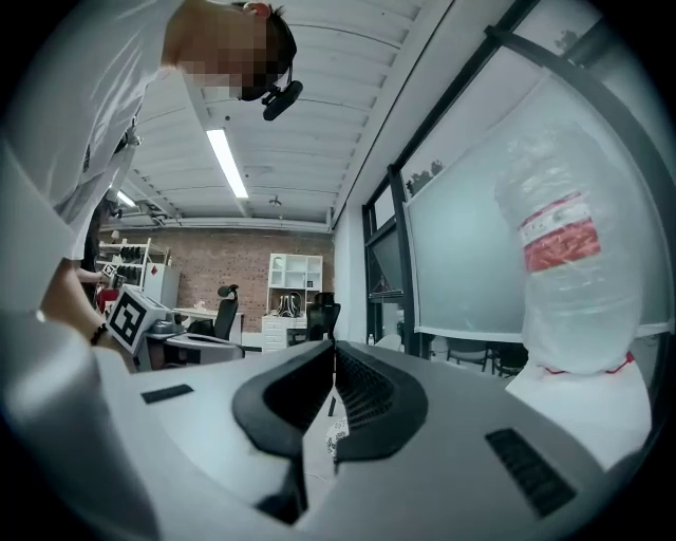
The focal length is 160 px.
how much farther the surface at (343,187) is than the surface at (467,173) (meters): 1.6
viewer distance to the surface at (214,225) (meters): 2.7
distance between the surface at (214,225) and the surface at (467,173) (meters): 4.0
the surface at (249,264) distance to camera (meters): 3.0
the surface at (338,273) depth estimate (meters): 2.9
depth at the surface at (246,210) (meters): 2.8
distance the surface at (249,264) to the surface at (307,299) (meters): 1.4
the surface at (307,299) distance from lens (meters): 2.9
